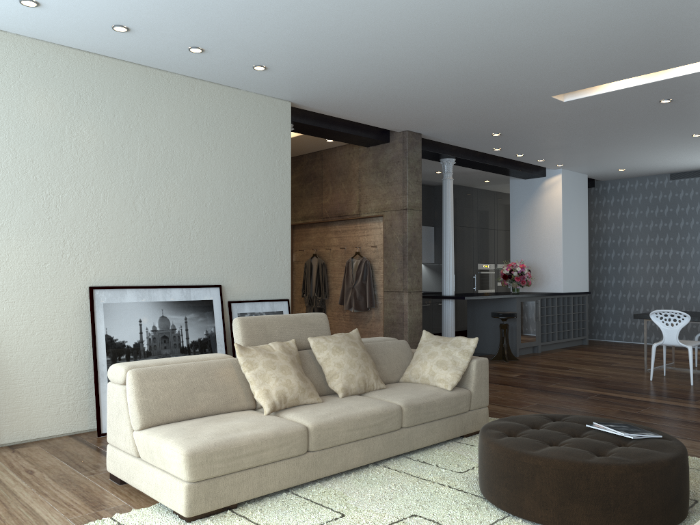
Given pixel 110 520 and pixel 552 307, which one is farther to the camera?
pixel 552 307

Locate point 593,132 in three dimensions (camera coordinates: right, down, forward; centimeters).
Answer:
(304, -161, 755)

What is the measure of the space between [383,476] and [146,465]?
136 centimetres

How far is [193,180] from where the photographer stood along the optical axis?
17.8ft

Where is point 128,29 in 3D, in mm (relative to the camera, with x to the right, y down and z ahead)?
(-1593, -1677, 4354)

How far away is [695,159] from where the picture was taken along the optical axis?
366 inches

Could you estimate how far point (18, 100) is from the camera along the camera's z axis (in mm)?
4452

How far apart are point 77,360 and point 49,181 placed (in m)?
1.39

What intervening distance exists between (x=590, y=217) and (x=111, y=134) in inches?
366

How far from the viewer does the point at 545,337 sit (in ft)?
31.9

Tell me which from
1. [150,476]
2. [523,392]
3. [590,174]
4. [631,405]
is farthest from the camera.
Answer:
[590,174]

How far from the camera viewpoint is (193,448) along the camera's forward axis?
2.97m

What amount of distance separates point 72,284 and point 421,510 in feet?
10.4

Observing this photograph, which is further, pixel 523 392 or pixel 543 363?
pixel 543 363

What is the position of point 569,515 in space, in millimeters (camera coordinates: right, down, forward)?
(1016, 1171, 2810)

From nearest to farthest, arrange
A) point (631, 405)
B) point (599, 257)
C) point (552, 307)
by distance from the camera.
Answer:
point (631, 405) < point (552, 307) < point (599, 257)

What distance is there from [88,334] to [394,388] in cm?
243

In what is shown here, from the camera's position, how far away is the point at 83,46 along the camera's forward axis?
15.4 feet

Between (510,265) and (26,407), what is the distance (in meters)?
7.29

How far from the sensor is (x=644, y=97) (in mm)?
6048

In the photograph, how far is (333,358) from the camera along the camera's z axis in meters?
4.21

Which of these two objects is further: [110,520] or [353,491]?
[353,491]

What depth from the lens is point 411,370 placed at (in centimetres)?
468
